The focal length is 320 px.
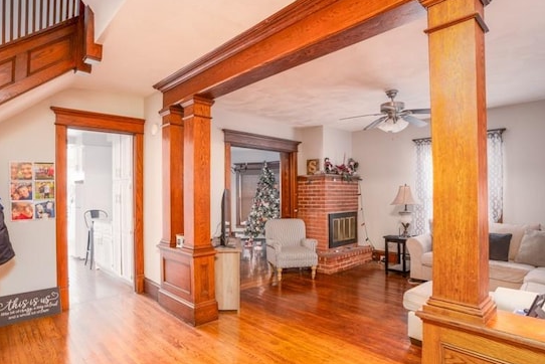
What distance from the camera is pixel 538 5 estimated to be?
2.32 meters

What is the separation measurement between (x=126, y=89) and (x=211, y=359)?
3.13 meters

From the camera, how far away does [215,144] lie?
15.4ft

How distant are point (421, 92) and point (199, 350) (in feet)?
12.6

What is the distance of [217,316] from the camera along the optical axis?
10.9 feet

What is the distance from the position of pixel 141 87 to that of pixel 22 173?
1.57 meters

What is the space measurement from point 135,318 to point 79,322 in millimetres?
535

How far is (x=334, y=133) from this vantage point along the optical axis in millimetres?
6202

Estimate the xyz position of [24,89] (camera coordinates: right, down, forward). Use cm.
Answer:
(-203, -75, 258)

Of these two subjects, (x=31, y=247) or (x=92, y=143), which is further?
(x=92, y=143)

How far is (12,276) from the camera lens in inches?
125

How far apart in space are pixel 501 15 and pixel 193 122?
265 centimetres

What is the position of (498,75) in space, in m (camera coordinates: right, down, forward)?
(2.42, -1.14, 3.67)

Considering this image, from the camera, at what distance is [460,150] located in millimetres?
1562

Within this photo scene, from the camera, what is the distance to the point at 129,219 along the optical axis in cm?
443

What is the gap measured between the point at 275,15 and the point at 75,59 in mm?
1894

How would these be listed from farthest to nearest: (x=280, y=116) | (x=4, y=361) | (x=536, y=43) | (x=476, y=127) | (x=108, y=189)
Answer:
1. (x=108, y=189)
2. (x=280, y=116)
3. (x=536, y=43)
4. (x=4, y=361)
5. (x=476, y=127)

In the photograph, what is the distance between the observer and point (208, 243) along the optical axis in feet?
11.1

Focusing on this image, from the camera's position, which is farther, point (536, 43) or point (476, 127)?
point (536, 43)

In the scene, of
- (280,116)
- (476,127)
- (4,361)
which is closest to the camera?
(476,127)

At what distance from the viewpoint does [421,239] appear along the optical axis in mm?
4862

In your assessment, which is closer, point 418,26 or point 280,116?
point 418,26

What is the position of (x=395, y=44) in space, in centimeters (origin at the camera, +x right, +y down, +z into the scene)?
(102, -114, 282)
